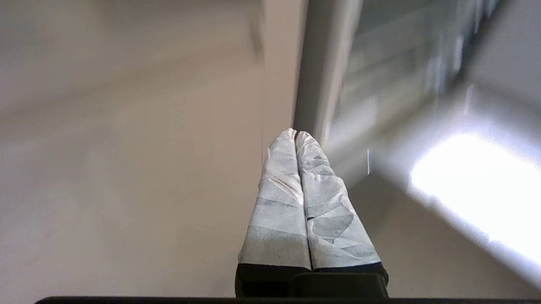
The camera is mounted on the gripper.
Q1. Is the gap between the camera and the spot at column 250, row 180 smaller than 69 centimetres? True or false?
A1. True

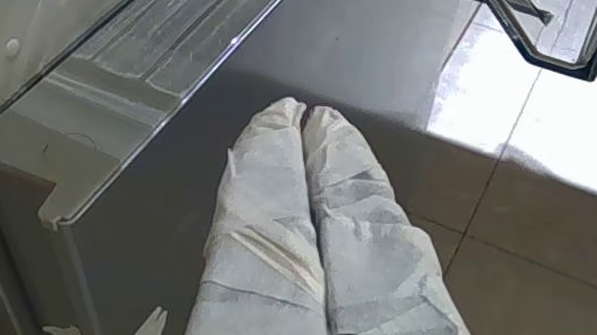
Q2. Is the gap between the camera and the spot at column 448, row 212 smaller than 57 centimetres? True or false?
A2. False

